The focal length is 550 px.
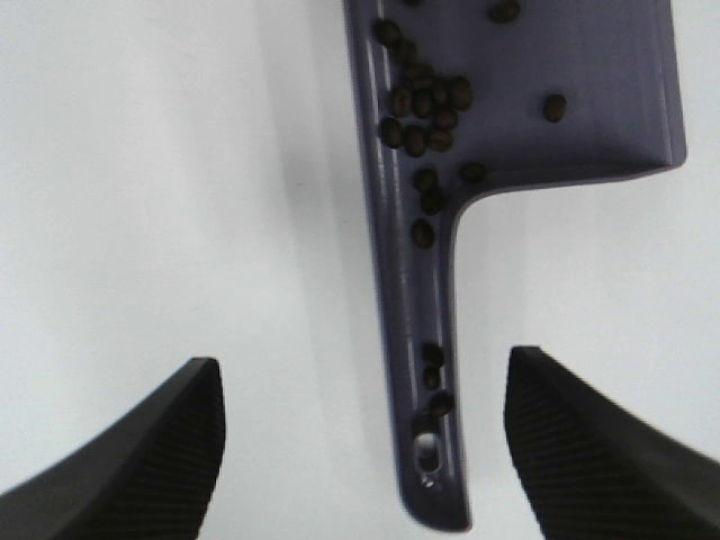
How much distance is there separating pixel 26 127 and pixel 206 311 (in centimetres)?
9.8

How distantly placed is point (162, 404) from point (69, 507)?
0.028m

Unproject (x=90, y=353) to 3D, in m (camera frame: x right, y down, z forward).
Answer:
(-0.119, 0.048, 0.250)

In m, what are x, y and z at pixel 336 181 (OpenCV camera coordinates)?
(-0.008, -0.025, 0.217)

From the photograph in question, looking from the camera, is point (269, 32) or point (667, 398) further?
point (667, 398)

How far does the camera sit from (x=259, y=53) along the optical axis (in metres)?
0.201

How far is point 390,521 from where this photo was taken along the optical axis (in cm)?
27.6

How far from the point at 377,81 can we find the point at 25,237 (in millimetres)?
156

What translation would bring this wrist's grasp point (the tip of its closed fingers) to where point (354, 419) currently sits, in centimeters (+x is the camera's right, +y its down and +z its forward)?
(-0.1, 4.8, 13.6)

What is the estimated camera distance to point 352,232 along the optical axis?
0.223 m

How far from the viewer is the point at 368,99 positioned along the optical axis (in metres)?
0.204

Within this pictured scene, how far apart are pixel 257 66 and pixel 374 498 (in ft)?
0.675

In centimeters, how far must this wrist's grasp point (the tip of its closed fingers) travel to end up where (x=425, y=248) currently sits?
11.2

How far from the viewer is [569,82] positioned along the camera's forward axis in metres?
0.202

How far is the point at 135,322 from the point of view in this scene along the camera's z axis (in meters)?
0.242

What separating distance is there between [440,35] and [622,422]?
0.151 meters

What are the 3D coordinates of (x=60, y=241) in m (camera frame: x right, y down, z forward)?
(-0.121, -0.002, 0.228)

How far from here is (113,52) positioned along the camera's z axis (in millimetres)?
200

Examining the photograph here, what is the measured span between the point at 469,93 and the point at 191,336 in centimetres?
15.4

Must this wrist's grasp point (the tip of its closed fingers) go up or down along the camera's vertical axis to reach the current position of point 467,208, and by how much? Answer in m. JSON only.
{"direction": "up", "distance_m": 0.046}

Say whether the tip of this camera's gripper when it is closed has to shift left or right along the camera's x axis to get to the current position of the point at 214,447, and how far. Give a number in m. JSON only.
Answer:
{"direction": "left", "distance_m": 0.029}

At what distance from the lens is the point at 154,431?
0.087 metres

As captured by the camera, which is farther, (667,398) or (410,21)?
(667,398)

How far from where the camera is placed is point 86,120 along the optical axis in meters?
0.208
